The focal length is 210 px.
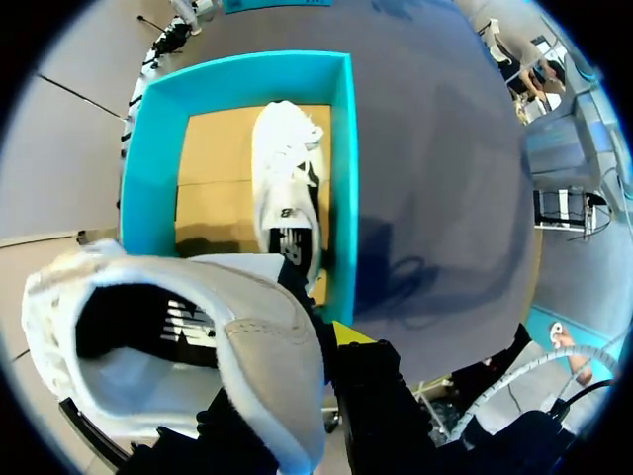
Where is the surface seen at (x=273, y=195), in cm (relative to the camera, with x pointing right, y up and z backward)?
(-4.7, 5.3, -22.9)

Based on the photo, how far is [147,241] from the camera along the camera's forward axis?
0.25 m

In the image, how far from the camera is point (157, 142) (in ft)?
0.77

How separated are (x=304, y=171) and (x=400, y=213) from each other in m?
0.19

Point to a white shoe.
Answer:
(268,367)

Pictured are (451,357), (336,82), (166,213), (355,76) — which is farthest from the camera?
(451,357)

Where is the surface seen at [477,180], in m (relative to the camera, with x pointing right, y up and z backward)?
(0.362, 0.138, -0.348)

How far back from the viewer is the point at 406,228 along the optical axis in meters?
0.35

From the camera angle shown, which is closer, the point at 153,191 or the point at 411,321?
the point at 153,191

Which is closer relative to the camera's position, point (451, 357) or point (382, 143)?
point (382, 143)

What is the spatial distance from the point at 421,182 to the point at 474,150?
0.19 meters

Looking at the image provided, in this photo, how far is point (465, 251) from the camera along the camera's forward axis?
36.0 centimetres

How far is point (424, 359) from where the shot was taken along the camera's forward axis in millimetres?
380

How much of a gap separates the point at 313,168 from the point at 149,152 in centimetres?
25.4

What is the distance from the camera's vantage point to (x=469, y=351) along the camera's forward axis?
39.0cm

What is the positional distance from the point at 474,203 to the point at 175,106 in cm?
62.0

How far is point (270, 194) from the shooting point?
0.752 feet

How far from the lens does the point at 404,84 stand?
0.32 metres
